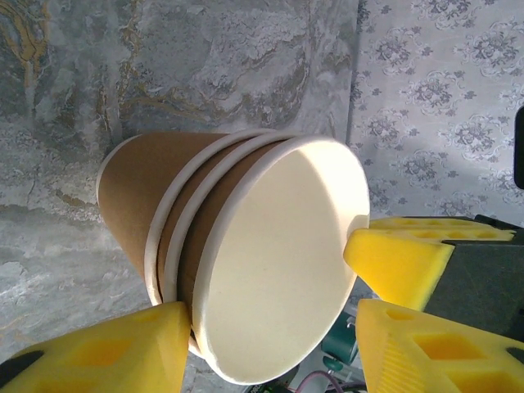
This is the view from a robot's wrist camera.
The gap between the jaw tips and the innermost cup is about 4.1 cm.
